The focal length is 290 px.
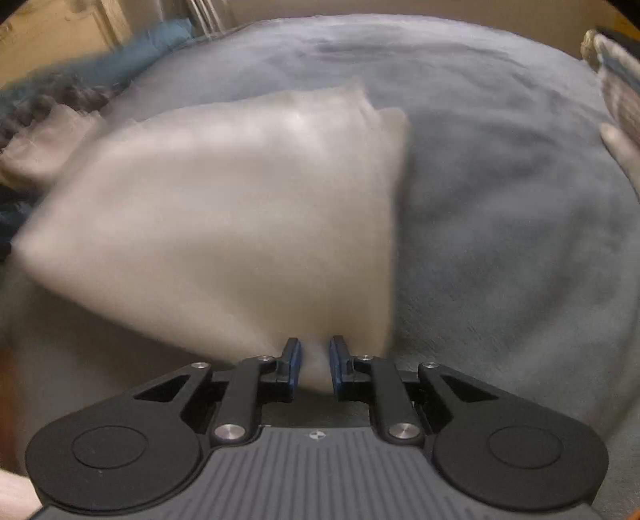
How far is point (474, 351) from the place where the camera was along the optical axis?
0.162 m

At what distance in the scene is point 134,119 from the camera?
529mm

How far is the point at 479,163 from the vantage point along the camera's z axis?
0.247 metres

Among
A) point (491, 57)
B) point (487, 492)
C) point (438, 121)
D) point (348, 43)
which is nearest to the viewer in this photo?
point (487, 492)

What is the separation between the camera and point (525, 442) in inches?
1.86

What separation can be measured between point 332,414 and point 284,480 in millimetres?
123

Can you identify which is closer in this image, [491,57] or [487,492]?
[487,492]

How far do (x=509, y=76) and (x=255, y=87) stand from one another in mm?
458

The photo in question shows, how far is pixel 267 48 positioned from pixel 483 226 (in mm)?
750

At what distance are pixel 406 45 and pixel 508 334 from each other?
2.043ft

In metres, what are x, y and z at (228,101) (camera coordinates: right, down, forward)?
(-0.151, -0.291, 0.426)

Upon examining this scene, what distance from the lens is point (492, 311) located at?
173 mm

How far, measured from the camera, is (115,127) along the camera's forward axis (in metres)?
0.551

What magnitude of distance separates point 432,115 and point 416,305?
24.9 centimetres

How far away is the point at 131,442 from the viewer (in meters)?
0.048

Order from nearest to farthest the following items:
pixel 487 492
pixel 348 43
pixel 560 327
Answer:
1. pixel 487 492
2. pixel 560 327
3. pixel 348 43

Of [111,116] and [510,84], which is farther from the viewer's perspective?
[111,116]

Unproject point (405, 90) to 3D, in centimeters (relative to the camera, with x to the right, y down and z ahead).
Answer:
(12.4, -26.1, 35.1)

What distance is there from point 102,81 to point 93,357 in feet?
3.146

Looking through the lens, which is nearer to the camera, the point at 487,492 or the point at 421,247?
the point at 487,492

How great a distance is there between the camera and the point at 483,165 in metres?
0.245

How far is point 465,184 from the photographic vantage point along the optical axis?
236 millimetres

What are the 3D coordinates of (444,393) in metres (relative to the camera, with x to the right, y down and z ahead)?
(0.033, 0.032, 0.070)
